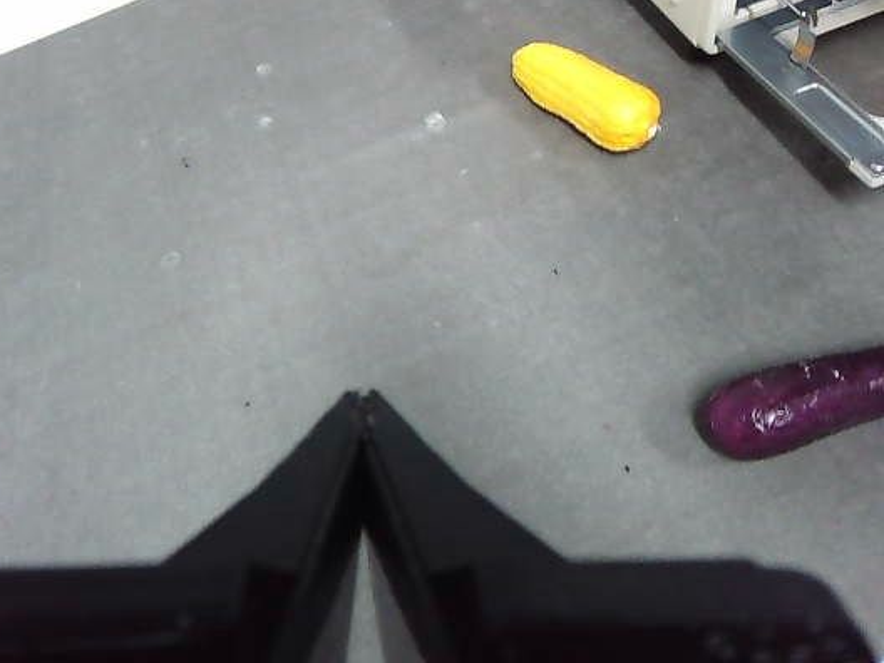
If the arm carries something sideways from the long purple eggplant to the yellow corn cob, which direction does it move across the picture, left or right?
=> Left
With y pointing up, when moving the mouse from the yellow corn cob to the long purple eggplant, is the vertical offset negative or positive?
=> Negative
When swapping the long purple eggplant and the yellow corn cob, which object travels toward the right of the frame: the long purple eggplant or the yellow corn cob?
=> The yellow corn cob
